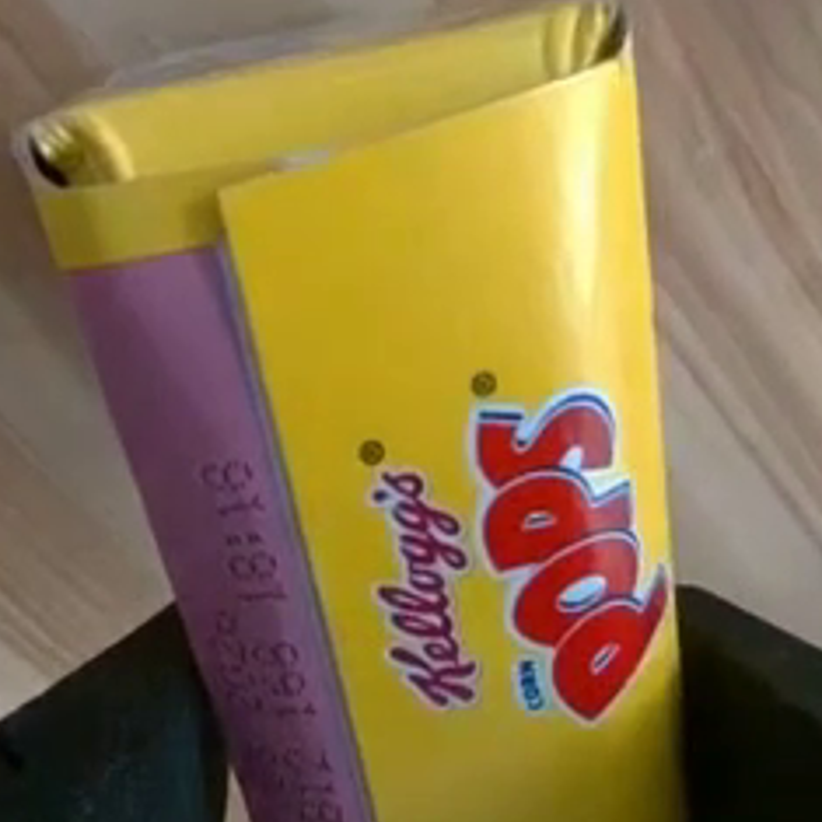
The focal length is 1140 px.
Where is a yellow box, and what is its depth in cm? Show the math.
Location: (435, 473)
Edges: (162, 548), (663, 451)
Apparent size = √((663 − 162)² + (548 − 451)²) = 510 px
Actual size ≈ 3.7 cm
Distance from the camera = focal length × actual size ÷ apparent size = 1140 × 3.7 ÷ 510 = 8.3 cm
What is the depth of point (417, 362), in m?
0.074
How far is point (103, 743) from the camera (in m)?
0.073
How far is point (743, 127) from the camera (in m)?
0.201
